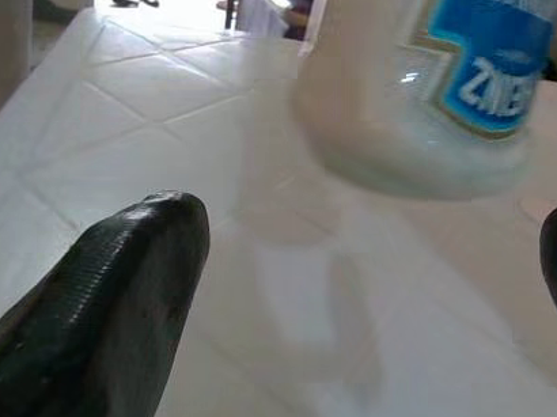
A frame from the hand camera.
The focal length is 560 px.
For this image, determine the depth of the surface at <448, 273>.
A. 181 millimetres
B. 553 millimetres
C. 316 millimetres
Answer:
C
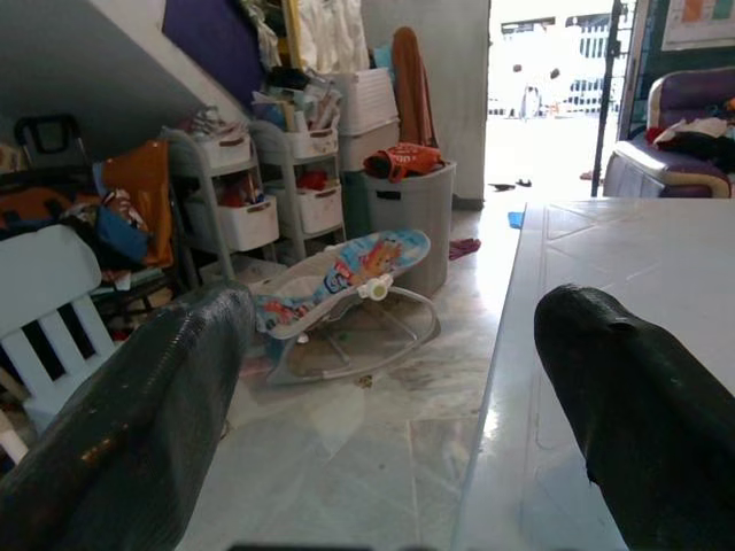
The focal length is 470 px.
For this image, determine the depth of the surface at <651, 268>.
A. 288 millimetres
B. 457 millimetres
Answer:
B
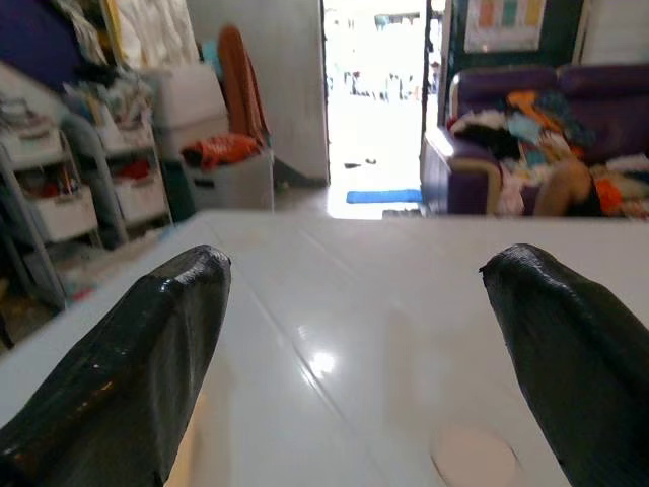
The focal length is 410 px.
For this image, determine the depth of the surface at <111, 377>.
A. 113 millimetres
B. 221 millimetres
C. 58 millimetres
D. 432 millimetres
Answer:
C
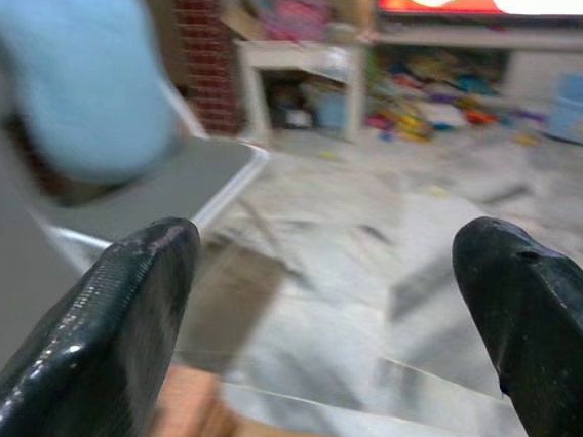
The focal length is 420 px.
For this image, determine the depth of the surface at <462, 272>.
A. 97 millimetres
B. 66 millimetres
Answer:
A
